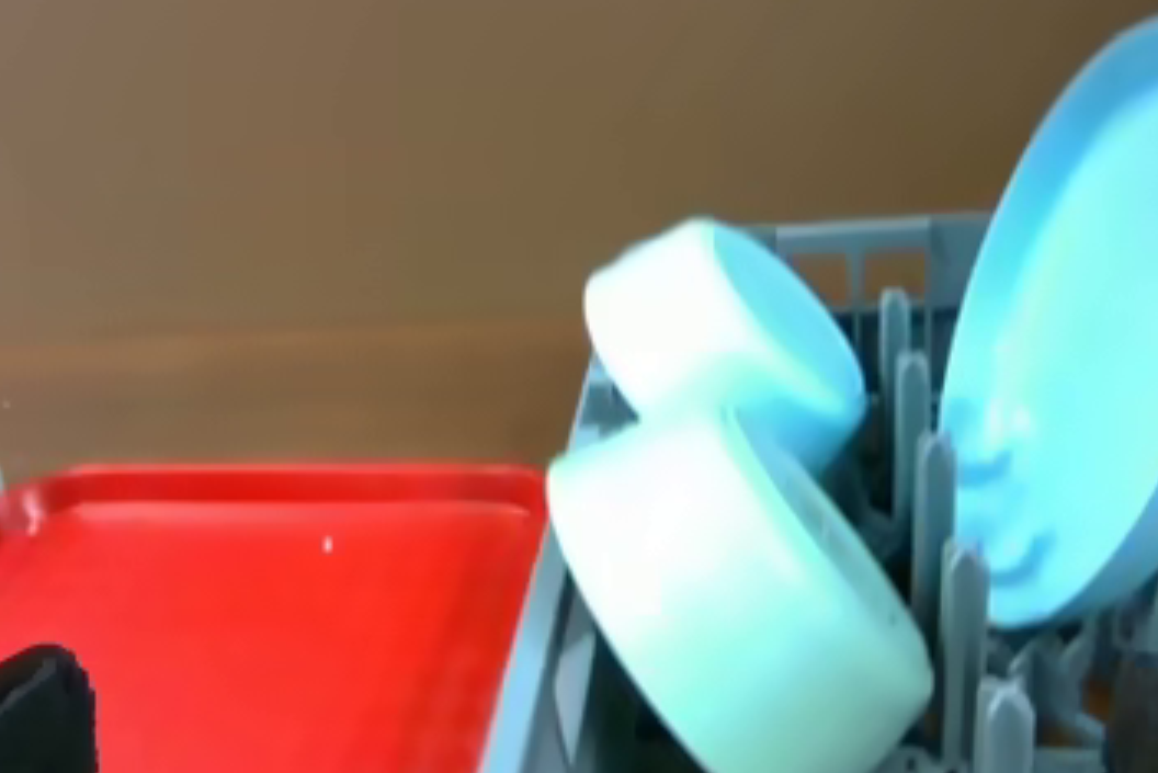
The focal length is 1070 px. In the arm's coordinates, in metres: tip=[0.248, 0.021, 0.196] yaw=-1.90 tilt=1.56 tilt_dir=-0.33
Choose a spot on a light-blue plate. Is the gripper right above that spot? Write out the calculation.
Light-blue plate: pixel (1116, 340)
Where the gripper would land: below the picture
Offset right in the picture ≈ 0.159 m
Offset up in the picture ≈ 0.242 m
Picture right, in the arm's axes = (cos(yaw), sin(yaw)) = (cos(-1.90), sin(-1.90)) = (-0.323, -0.946)
Picture up, in the arm's axes = (-sin(yaw), cos(yaw)) = (0.946, -0.323)
Move = offset right * picture right + offset up * picture up = 0.159 * (-0.323, -0.946) + 0.242 * (0.946, -0.323) = (0.178, -0.229) m
New position = tip + move = (0.248, 0.021) + (0.178, -0.229) = (0.426, -0.208) m
Distance to move = sqrt(0.178^2 + (-0.229)^2) = 0.290 m
Lined up (within 0.02 m)? 0.290 >= 0.02, so no
